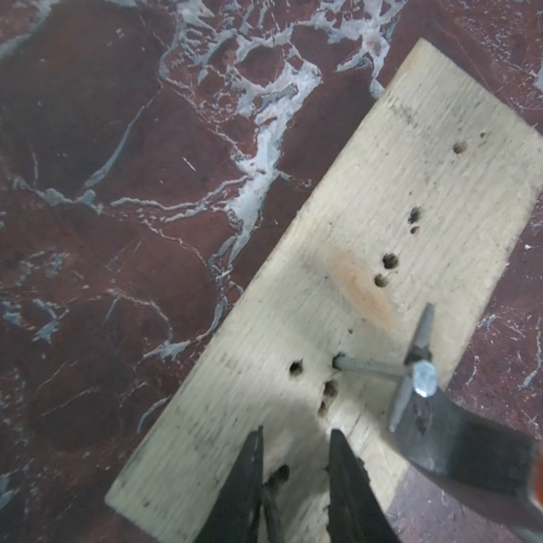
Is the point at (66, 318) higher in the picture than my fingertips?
yes
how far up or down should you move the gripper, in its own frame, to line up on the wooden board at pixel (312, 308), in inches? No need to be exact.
1 up
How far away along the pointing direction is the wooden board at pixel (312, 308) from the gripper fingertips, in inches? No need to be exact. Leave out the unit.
1
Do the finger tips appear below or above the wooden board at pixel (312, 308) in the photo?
below
